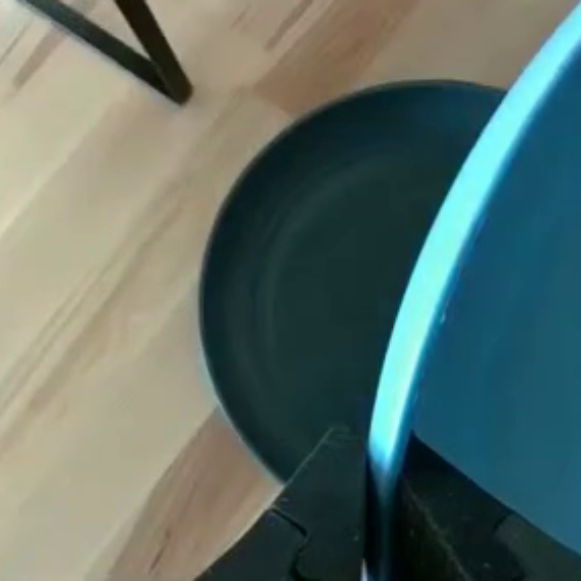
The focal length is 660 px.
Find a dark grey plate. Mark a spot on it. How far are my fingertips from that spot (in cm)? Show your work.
Where the fingertips would meet: at (377, 459), depth ≈ 11.0 cm
Dark grey plate: at (337, 196), depth ≈ 30.5 cm
Ahead = object depth - fingertip depth = 30.5 - 11.0 = 19.5 cm
Right of the fingertips ≈ 0.0 cm
Down from the fingertips ≈ -8.7 cm
Total distance = √(ahead² + right² + down²) = √(19.5² + 0.0² + (-8.7)²) = 21.4 cm
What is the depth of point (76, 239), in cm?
31.6
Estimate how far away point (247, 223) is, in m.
0.293
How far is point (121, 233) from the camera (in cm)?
31.6
